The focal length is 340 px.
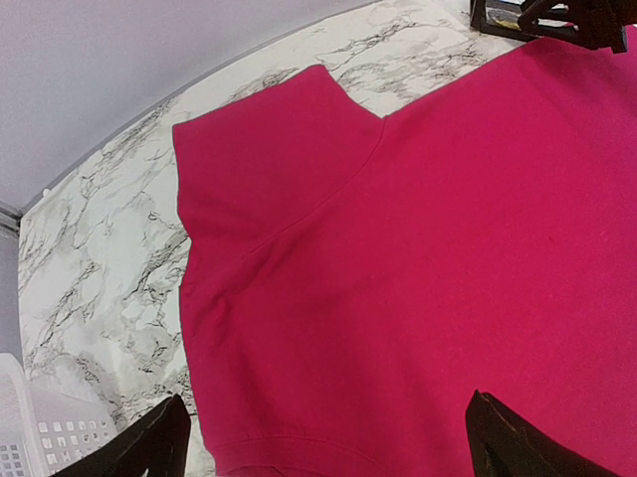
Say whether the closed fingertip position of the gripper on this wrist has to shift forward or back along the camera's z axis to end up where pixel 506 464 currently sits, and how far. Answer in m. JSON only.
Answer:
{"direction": "back", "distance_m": 0.023}

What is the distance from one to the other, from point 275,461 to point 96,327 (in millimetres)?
207

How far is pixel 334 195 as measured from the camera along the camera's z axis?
245 mm

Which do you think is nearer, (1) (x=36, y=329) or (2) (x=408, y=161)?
(2) (x=408, y=161)

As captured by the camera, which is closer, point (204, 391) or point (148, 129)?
point (204, 391)

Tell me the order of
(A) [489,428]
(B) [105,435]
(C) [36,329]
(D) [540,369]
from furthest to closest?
(C) [36,329] > (B) [105,435] > (D) [540,369] > (A) [489,428]

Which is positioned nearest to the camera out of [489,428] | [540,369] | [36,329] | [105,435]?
[489,428]

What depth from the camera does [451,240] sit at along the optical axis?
0.216m

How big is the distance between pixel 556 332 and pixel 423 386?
0.097 m

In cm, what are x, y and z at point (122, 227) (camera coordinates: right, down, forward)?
(-19.7, -1.8, 28.8)

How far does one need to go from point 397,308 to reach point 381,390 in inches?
2.09

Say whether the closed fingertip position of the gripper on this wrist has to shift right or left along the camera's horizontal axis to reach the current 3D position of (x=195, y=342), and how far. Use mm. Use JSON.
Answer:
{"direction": "left", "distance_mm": 94}

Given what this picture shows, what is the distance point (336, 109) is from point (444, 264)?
0.521 ft

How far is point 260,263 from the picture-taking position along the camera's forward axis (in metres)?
0.238

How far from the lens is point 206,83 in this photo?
331 millimetres

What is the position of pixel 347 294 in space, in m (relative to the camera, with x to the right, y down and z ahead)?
(0.015, 0.033, 0.219)

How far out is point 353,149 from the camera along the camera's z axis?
0.255 metres

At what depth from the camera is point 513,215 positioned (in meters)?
0.212

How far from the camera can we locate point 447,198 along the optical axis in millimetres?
227

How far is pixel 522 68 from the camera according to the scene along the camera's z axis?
0.831ft

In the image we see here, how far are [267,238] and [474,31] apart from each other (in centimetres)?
30.4

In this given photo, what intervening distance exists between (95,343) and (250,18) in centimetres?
37.9

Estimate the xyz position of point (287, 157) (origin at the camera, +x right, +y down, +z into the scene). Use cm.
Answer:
(-3.1, -7.2, 26.7)

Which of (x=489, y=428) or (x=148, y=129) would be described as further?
(x=148, y=129)

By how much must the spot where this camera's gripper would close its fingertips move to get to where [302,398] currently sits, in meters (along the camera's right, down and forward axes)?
(-0.015, 0.046, 0.107)

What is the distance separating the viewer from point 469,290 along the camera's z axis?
20.3 cm

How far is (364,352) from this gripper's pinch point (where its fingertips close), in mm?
115
